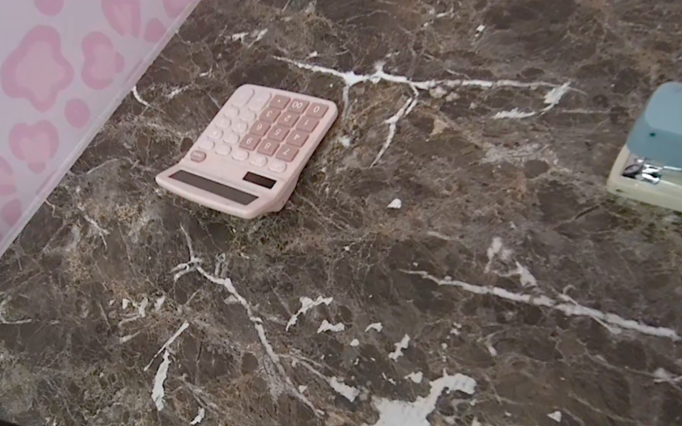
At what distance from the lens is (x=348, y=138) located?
50.6cm

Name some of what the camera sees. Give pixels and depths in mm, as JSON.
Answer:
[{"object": "pink calculator", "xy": [250, 159], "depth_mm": 490}]

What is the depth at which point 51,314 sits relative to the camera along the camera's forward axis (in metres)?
0.492

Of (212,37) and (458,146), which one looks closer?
(458,146)

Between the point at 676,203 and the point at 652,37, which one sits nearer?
the point at 676,203

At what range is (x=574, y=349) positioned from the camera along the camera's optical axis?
0.366 metres

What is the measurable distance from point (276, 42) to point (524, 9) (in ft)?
0.768

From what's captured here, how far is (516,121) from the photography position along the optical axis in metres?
0.469

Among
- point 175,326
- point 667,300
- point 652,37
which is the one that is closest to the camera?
point 667,300

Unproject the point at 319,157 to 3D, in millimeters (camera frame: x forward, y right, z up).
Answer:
(504, -24, 44)

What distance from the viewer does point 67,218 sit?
555 mm

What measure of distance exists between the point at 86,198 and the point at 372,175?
1.045ft

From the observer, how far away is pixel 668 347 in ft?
1.167

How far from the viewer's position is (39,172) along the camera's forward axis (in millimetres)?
655

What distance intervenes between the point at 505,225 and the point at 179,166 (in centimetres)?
28.8

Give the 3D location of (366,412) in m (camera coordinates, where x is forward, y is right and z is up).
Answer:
(0.372, 0.017, -0.134)

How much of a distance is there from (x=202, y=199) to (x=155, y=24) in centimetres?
37.8

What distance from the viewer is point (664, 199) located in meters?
0.397
